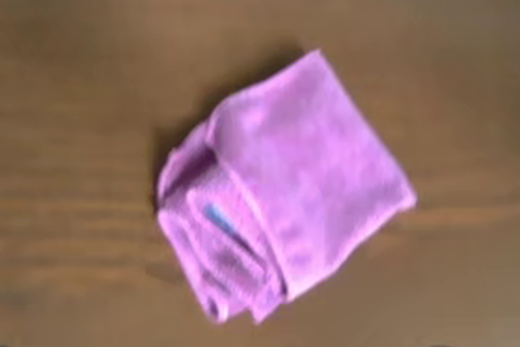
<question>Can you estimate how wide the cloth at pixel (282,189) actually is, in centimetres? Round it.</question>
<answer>I'd estimate 14 centimetres.</answer>
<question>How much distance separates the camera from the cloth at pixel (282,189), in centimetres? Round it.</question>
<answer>Roughly 34 centimetres from the viewpoint.</answer>
